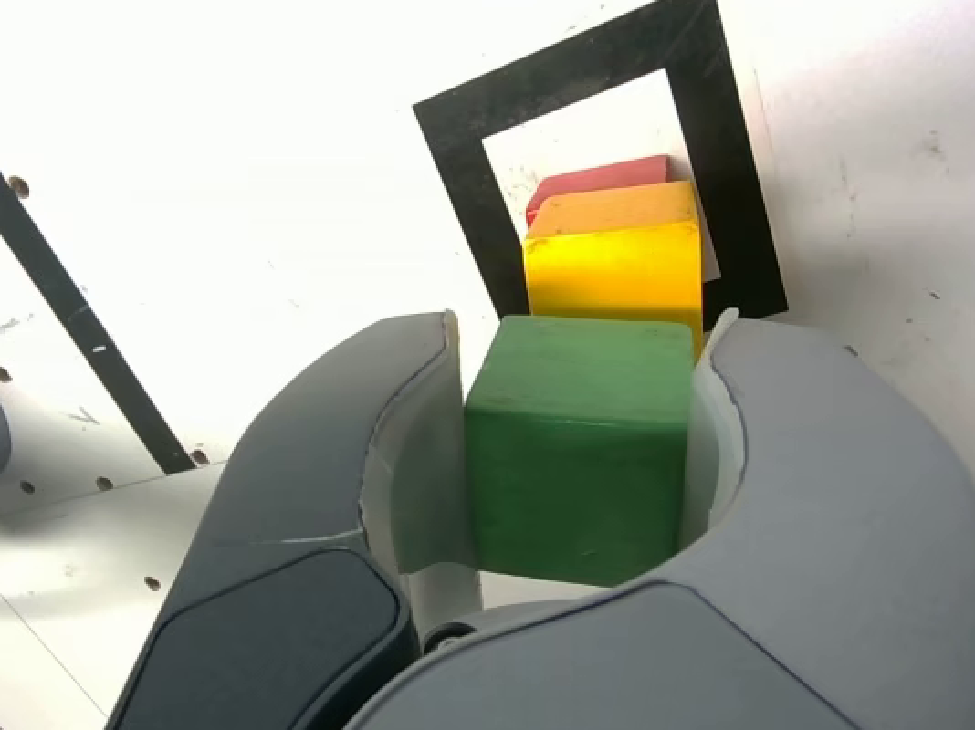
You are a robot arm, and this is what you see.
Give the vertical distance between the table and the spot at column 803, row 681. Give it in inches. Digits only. 7.8
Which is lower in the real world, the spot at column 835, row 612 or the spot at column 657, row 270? spot at column 657, row 270
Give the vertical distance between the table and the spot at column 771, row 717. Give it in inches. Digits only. 8.0
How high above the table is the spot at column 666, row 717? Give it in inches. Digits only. 8.0
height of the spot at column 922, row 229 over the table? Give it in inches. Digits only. 0.0
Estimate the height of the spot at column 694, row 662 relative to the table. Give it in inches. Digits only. 7.8
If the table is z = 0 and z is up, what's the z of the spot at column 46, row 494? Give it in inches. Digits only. 0.0
